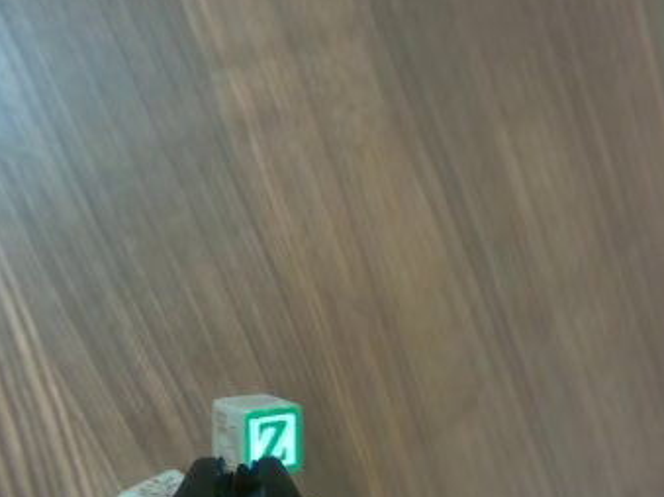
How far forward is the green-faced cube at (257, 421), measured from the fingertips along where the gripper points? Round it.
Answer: 15 centimetres
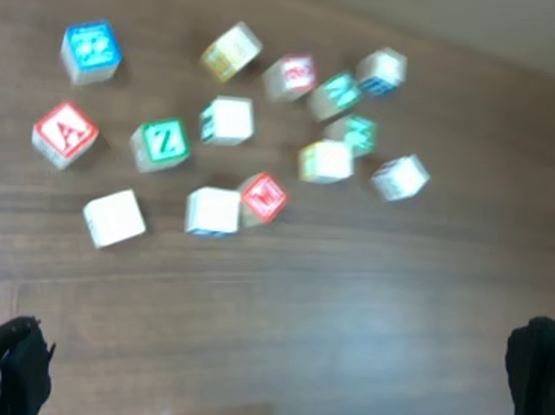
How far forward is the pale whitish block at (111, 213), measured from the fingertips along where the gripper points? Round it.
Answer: 21 centimetres
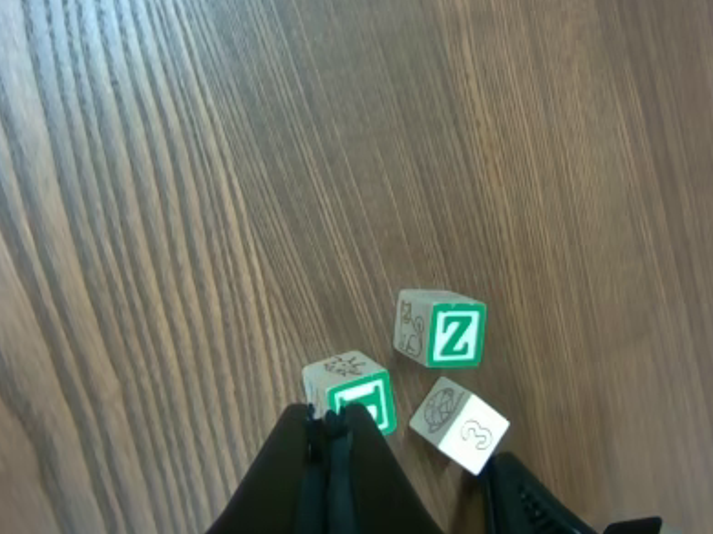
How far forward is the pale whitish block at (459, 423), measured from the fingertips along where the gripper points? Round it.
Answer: 13 centimetres
